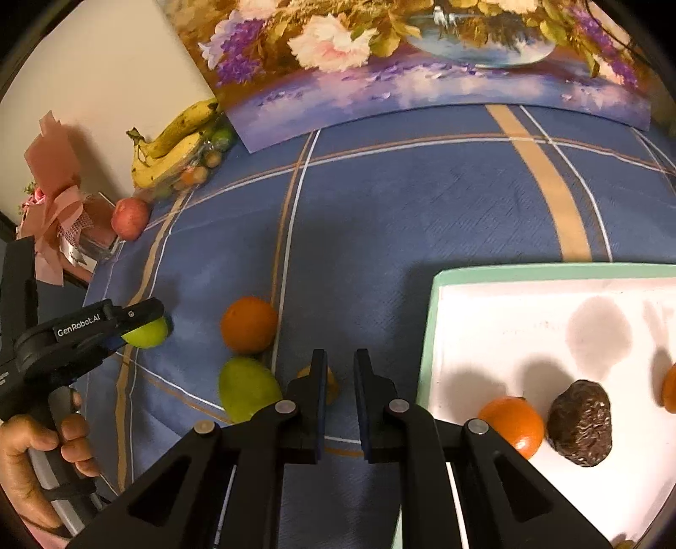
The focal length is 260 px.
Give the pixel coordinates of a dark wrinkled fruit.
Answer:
[582,422]

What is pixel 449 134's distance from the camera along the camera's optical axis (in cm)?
18.4

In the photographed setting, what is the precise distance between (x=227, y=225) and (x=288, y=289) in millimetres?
118

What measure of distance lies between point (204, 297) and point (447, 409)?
209 mm

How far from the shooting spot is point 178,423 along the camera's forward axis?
0.568ft

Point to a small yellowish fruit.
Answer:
(333, 387)

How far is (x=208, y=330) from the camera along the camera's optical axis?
0.644 ft

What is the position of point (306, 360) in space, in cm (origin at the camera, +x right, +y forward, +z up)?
(-1.8, 15.6, -4.4)

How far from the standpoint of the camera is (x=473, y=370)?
0.384 feet

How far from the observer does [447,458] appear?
0.061m

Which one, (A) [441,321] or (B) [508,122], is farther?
(B) [508,122]

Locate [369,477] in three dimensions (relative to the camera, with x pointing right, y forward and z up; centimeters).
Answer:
(1.8, 11.5, -10.4)

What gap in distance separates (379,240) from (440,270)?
1.79 inches

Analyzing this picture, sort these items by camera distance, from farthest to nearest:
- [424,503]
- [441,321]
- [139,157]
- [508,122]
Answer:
[139,157] → [508,122] → [441,321] → [424,503]

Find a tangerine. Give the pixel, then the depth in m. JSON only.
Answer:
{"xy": [513, 425], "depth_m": 0.075}

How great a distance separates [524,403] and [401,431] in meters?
0.062

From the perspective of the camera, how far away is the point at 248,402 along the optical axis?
12.8 cm

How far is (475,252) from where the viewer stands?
0.452 feet

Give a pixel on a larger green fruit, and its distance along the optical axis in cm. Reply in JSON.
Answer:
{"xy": [247, 389], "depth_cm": 13.1}

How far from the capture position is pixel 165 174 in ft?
0.934
